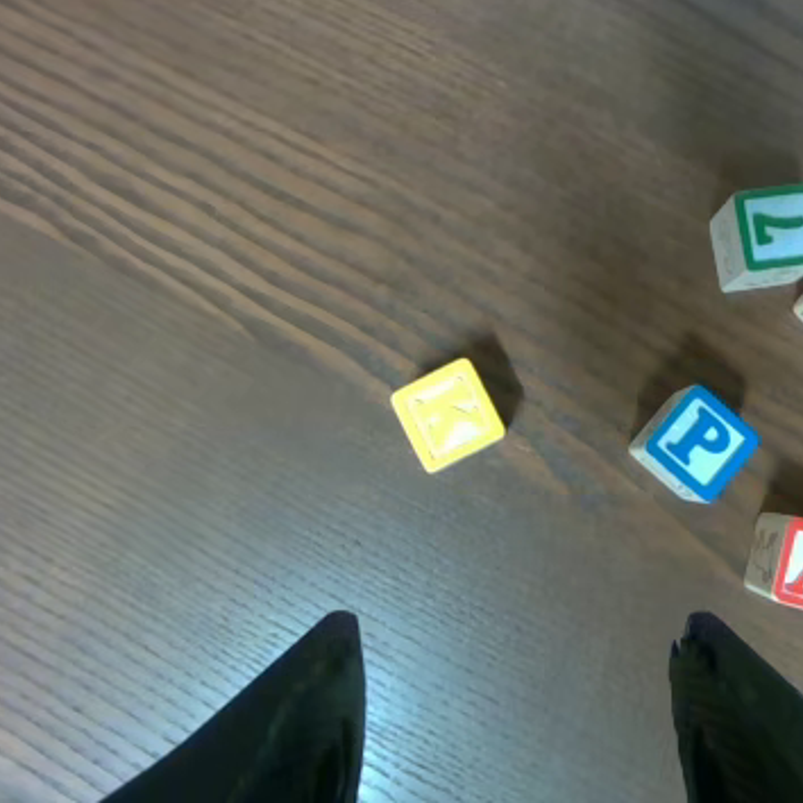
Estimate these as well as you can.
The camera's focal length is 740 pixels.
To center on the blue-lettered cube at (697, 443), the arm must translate right.
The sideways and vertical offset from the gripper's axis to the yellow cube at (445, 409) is 2.2 cm left and 4.2 cm down.
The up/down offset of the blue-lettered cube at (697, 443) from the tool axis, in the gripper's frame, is 5.3 cm down.
